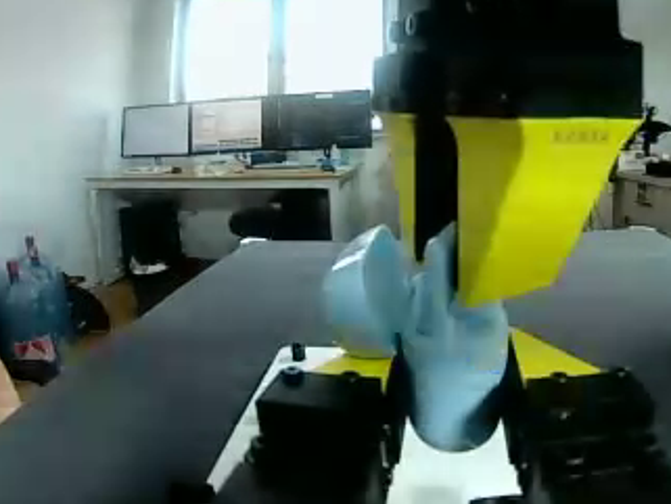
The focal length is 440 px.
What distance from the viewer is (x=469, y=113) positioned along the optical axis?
0.193 ft

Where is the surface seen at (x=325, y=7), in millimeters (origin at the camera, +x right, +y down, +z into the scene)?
(-142, -1619, 2654)

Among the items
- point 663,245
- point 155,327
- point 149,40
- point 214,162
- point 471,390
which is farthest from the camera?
point 149,40

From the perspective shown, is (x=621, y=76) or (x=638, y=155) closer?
(x=621, y=76)

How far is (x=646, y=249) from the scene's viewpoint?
1.648 ft

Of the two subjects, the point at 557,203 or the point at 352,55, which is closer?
the point at 557,203

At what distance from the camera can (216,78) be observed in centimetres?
289.7

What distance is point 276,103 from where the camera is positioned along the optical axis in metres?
2.48

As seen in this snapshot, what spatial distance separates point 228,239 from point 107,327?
3.502 feet

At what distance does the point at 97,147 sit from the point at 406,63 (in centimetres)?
294.5

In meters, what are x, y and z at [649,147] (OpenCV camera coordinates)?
(1.298, -0.402, 1.461)

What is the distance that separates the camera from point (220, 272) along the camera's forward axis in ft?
1.94

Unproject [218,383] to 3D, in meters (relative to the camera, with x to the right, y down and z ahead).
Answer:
(-0.092, 0.101, 0.318)

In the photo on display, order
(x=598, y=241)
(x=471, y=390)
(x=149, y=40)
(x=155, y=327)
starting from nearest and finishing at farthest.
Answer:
(x=471, y=390) < (x=155, y=327) < (x=598, y=241) < (x=149, y=40)

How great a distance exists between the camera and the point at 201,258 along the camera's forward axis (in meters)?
3.01

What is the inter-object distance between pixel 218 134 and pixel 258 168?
44.2 cm

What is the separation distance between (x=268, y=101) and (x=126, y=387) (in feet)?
7.89

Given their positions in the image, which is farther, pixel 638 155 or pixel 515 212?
pixel 638 155

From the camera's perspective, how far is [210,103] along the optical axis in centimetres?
251.9

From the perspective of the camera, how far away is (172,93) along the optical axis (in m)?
2.87

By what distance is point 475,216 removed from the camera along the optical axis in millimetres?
65

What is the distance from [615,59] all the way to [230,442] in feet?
0.86

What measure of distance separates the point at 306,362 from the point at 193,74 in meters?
3.09
